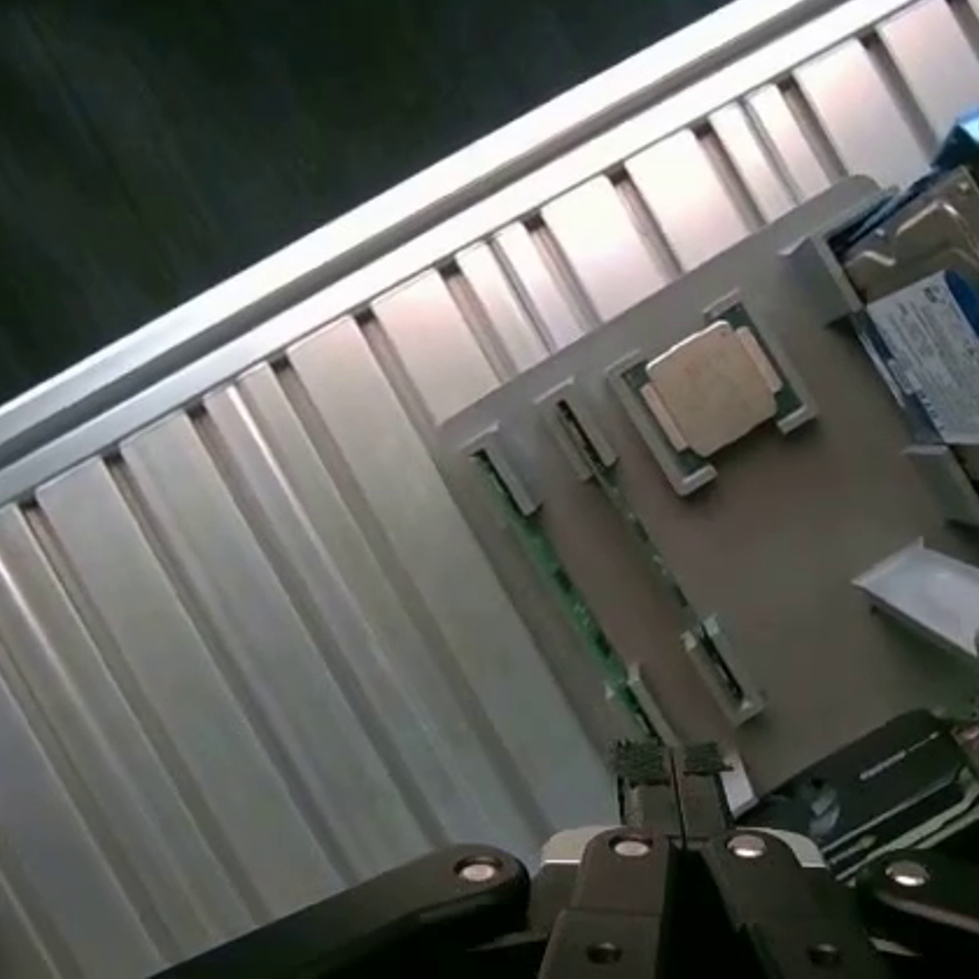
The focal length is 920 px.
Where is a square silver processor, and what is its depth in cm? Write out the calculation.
Location: (714, 383)
Endpoints: (658, 421), (765, 355)
Span in the image = sqrt((765 - 658)^2 + (421 - 355)^2) = 126 px
Physical span: about 4.9 cm
Depth = focal length * physical span / span in the image = 920 * 4.9 / 126 = 35.8 cm
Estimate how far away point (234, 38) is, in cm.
123.1
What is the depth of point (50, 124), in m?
1.226
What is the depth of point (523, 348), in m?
0.378
